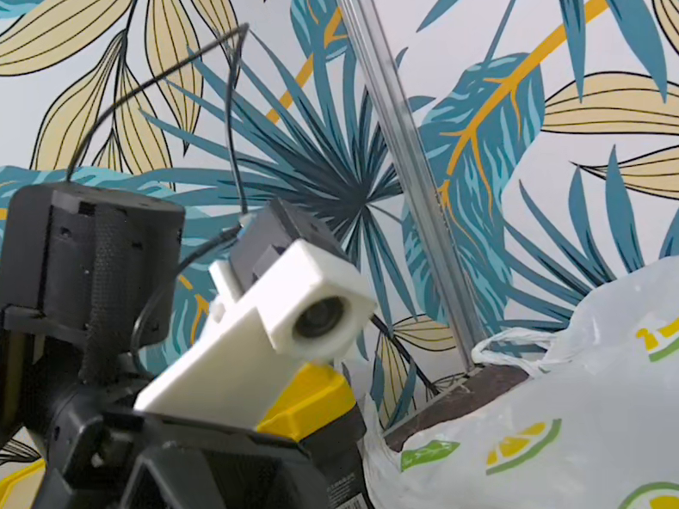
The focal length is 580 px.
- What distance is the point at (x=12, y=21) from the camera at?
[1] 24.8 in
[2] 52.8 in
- 1
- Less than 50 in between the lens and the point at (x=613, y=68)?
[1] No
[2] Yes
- 2
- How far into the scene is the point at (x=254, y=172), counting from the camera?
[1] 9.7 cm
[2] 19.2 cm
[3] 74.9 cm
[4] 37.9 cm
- 3
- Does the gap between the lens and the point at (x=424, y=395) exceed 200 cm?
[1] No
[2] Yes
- 1
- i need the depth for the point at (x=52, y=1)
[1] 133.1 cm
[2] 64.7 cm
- 2
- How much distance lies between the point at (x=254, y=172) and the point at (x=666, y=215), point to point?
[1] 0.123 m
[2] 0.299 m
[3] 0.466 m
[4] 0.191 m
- 3
